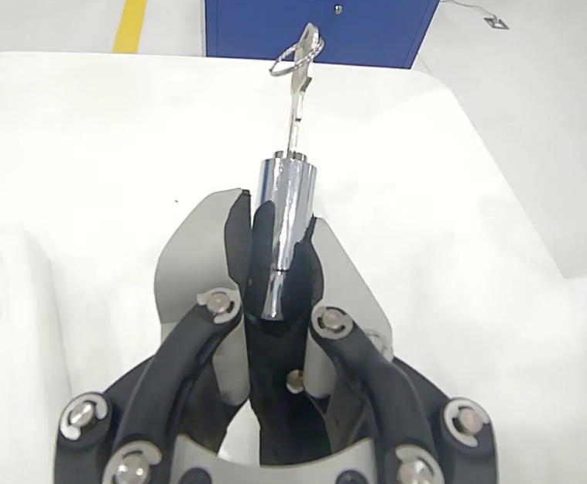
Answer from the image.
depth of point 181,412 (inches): 2.8
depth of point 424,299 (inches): 11.9
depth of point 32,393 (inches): 7.3
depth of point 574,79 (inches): 77.4
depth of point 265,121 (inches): 15.6
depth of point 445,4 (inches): 90.0
